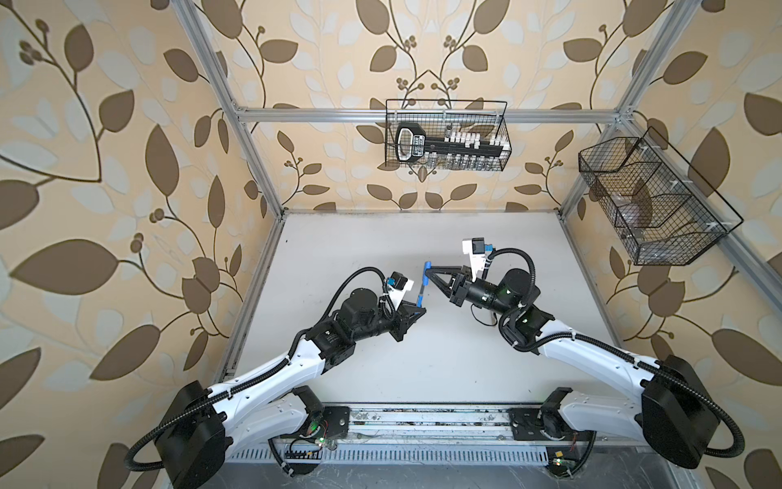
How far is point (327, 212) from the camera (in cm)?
123.5
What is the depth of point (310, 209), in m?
1.262
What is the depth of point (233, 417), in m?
0.426
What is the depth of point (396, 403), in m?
0.786
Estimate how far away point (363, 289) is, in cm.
61.5
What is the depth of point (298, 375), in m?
0.514
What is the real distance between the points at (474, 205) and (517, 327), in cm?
71.7
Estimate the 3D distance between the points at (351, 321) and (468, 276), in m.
0.261
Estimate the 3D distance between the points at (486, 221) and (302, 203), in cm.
76.8
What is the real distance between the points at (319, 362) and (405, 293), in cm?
22.4
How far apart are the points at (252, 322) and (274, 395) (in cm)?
52.1
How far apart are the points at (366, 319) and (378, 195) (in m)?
0.695
